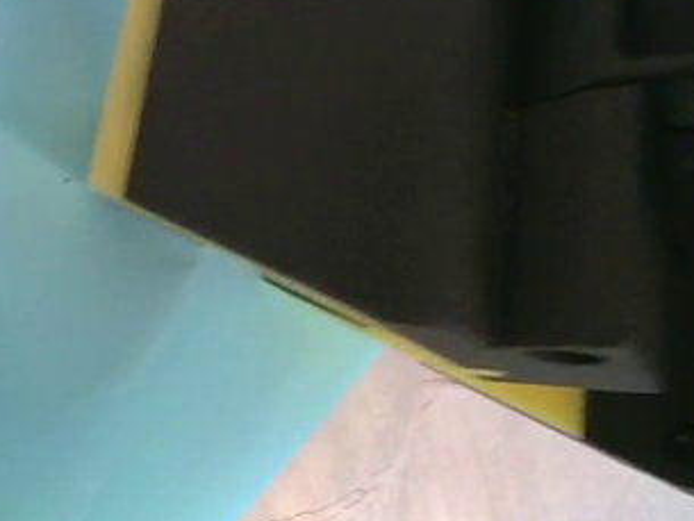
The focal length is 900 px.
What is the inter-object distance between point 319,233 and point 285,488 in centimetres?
8.9

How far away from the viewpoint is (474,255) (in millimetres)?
71

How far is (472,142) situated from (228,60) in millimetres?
29

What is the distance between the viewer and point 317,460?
16.2 cm

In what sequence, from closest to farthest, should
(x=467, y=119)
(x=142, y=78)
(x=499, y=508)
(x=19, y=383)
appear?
(x=467, y=119) < (x=142, y=78) < (x=19, y=383) < (x=499, y=508)

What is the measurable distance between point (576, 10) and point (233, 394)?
9.1 centimetres

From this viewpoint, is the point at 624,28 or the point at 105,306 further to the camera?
the point at 105,306

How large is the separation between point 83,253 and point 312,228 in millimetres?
59

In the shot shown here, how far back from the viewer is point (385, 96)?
0.08 meters

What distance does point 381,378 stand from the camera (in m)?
0.18

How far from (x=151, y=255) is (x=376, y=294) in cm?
6.9

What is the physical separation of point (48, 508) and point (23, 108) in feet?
0.18

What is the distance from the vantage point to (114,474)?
5.11 inches

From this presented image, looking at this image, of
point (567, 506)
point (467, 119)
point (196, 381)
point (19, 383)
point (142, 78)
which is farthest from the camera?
point (567, 506)

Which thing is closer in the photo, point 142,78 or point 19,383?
point 142,78

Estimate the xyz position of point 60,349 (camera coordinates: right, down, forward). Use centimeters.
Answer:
(-4.1, 1.3, 12.3)

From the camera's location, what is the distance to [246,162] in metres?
0.08

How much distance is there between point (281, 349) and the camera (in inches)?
6.14

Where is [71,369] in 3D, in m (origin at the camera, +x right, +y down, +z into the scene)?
(-0.039, 0.016, 0.124)

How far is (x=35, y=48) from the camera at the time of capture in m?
0.12

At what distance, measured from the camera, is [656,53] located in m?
0.07

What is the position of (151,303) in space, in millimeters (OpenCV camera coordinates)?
(-30, 7, 135)

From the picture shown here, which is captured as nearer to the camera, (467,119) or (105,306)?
(467,119)
